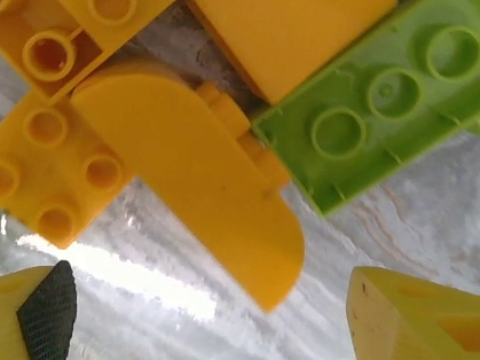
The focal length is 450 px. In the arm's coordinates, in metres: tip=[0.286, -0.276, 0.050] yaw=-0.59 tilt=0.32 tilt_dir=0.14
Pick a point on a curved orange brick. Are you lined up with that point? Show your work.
Curved orange brick: at (196, 173)
Going straight down, the gripper lands at: (179, 222)
Offset right in the image ≈ -0.001 m
Offset up in the image ≈ 0.026 m
Image right, in the arm's axes = (cos(yaw), sin(yaw)) = (cos(-0.59), sin(-0.59)) = (0.831, -0.556)
Image up, in the arm's axes = (-sin(yaw), cos(yaw)) = (0.556, 0.831)
Move = offset right × image right + offset up × image up = -0.001 × (0.831, -0.556) + 0.026 × (0.556, 0.831) = (0.014, 0.022) m
Goal = tip + move = (0.286, -0.276) + (0.014, 0.022) = (0.300, -0.254) m
Distance to move = √(0.014² + 0.022²) = 0.026 m
Lined up (within 0.02 m)? 0.026 ≥ 0.02, so no
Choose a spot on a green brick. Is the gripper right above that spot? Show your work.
Green brick: at (402, 87)
Going straight down, the gripper lands at: (179, 222)
Offset right in the image ≈ 0.052 m
Offset up in the image ≈ 0.039 m
Image right, in the arm's axes = (cos(yaw), sin(yaw)) = (cos(-0.59), sin(-0.59)) = (0.831, -0.556)
Image up, in the arm's axes = (-sin(yaw), cos(yaw)) = (0.556, 0.831)
Move = offset right × image right + offset up × image up = 0.052 × (0.831, -0.556) + 0.039 × (0.556, 0.831) = (0.065, 0.003) m
Goal = tip + move = (0.286, -0.276) + (0.065, 0.003) = (0.351, -0.273) m
Distance to move = √(0.065² + 0.003²) = 0.065 m
Lined up (within 0.02 m)? 0.065 ≥ 0.02, so no
